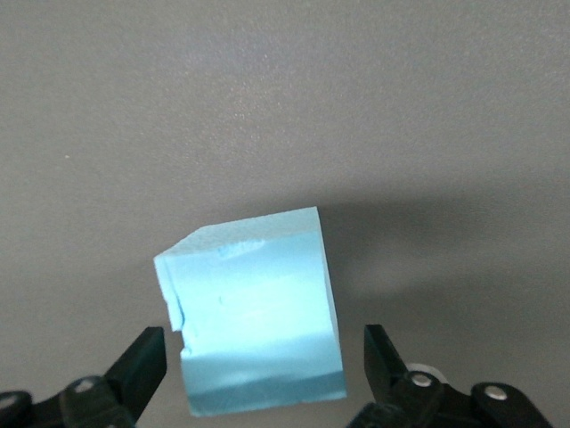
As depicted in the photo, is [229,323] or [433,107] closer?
[229,323]

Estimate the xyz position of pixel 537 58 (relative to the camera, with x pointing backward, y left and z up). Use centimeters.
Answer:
(-15.0, -10.9, 7.0)

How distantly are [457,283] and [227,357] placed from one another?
118mm

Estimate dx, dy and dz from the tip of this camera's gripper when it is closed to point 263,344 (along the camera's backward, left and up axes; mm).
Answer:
(53, -2, 21)

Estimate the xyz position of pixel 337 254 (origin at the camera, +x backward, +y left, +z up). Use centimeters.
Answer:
(-16.9, -2.5, -1.8)

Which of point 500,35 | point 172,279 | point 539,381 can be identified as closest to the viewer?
point 172,279

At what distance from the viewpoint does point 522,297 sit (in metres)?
0.168

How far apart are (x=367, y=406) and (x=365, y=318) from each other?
8.9cm

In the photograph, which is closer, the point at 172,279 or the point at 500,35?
the point at 172,279

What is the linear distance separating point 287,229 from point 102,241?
0.364 ft

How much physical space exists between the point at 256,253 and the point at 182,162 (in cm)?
8.1

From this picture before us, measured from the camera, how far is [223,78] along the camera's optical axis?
0.159 metres

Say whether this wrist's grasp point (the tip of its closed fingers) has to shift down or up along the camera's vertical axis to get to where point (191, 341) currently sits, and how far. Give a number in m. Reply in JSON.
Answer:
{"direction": "up", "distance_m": 0.022}

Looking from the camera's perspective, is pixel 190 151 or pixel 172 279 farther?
pixel 190 151

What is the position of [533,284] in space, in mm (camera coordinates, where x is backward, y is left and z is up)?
(-166, -120, -33)

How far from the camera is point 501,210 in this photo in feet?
0.530

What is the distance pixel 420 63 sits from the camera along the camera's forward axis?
0.153 meters

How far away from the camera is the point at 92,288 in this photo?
17.9 cm

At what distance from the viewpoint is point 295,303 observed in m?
0.109

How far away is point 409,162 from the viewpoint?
0.160m

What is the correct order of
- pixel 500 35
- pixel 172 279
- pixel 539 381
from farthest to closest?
pixel 539 381 → pixel 500 35 → pixel 172 279

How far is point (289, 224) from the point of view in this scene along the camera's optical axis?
126 millimetres

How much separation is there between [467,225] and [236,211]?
11.1cm

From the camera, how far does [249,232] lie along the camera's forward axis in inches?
4.92

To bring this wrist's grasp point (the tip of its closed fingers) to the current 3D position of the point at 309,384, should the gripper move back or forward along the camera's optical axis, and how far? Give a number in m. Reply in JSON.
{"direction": "back", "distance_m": 0.051}

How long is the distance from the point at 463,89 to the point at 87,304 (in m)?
0.213

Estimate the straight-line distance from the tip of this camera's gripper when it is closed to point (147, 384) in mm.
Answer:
54
